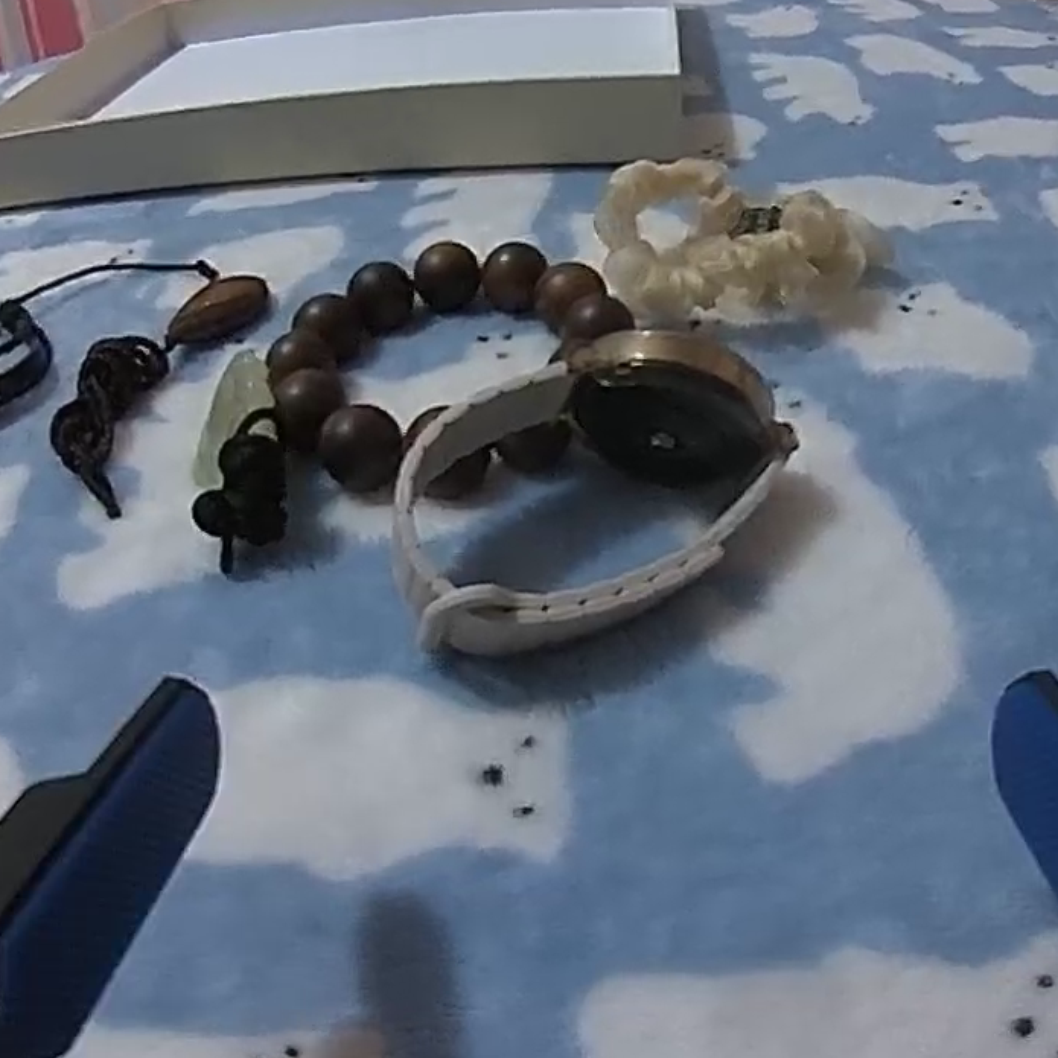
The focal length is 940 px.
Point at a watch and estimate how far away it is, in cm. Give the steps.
Location: (678, 411)
Edges: (397, 582), (773, 397)
Apparent span = sqrt((773 - 397)**2 + (582 - 397)**2) = 419 px
Physical span ~ 7.9 cm
Depth = focal length * physical span / apparent span = 940 * 7.9 / 419 = 17.7 cm
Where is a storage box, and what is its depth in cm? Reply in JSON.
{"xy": [535, 40], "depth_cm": 47.3}
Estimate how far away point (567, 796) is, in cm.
14.0
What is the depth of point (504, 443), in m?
0.200
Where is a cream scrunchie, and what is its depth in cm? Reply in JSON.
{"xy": [789, 253], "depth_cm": 23.5}
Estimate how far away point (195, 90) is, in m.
0.453
